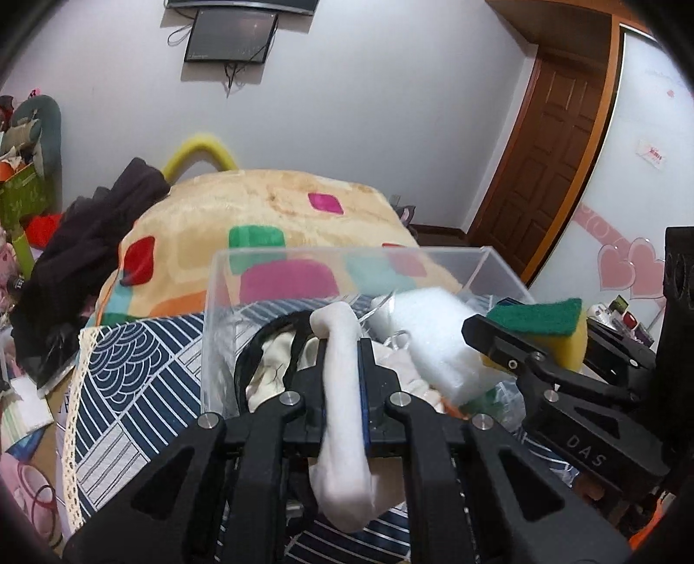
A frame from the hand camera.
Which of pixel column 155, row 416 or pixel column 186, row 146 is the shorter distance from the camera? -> Pixel column 155, row 416.
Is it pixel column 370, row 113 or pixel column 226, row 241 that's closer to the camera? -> Pixel column 226, row 241.
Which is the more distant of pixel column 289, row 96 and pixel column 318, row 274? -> Pixel column 289, row 96.
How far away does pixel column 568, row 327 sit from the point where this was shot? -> 9.3 cm.
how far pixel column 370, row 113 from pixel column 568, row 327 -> 156.1 cm.
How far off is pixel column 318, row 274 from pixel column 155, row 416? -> 16.5 cm.
